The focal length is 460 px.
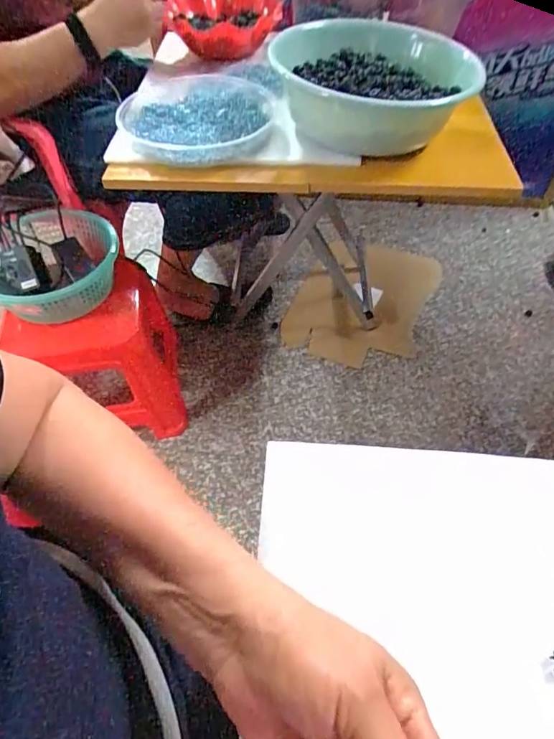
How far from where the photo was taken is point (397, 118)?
2.096 feet

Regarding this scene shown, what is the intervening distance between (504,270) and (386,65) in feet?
2.632

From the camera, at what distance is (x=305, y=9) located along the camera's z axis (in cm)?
90.1

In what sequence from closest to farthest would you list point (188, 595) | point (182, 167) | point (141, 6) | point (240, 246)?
point (188, 595) → point (182, 167) → point (141, 6) → point (240, 246)

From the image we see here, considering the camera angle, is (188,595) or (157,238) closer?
(188,595)

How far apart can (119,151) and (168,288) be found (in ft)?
1.478

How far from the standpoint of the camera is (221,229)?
971mm

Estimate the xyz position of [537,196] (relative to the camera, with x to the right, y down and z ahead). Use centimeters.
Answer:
(85.0, -56.6, 149.8)

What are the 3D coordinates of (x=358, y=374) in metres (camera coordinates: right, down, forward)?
(0.191, 0.011, 1.074)

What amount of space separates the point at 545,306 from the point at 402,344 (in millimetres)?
418

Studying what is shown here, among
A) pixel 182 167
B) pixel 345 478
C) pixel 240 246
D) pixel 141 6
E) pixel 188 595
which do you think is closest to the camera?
pixel 188 595

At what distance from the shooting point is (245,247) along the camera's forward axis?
145.7 cm

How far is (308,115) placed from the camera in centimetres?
70.7

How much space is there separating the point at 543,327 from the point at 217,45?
3.292ft

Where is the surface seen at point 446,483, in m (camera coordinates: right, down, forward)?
(0.128, 0.086, 0.345)

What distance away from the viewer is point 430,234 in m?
1.449

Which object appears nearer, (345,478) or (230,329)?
(345,478)

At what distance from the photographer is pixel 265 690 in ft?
0.644

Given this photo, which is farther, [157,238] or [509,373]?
[157,238]

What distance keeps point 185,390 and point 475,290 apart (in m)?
0.833

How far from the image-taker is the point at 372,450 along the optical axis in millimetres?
357

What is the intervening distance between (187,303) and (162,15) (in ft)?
2.085

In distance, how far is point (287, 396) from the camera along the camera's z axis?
3.409ft
